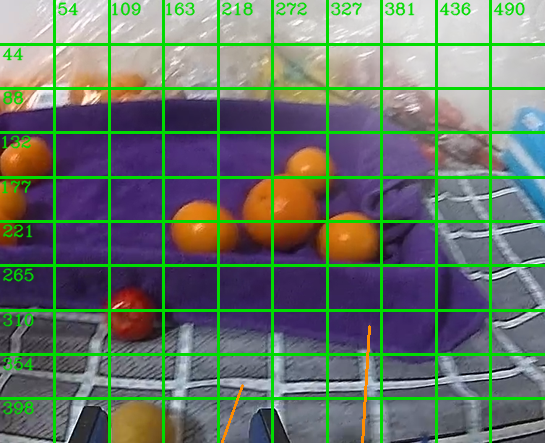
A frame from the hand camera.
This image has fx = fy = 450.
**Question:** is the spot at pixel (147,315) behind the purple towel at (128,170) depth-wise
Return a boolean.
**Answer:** false

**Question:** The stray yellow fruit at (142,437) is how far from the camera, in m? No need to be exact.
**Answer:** Close to 0.14 metres.

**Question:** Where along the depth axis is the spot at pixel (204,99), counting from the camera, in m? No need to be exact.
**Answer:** Estimated at 0.36 metres.

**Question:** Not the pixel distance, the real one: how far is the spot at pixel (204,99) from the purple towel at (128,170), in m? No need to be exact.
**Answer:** My estimate is 0.09 metres.

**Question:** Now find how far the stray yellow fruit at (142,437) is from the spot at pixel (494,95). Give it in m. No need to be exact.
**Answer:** approx 0.47 metres

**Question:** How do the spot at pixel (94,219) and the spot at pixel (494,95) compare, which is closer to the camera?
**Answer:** Pretty sure it's the spot at pixel (94,219).

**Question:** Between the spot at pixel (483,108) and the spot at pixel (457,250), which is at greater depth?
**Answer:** The spot at pixel (483,108) is deeper.

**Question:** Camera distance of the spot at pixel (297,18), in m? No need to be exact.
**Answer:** Maybe 0.38 metres.

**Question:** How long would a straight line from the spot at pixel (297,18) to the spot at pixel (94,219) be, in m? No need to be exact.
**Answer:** Somewhere around 0.26 metres.

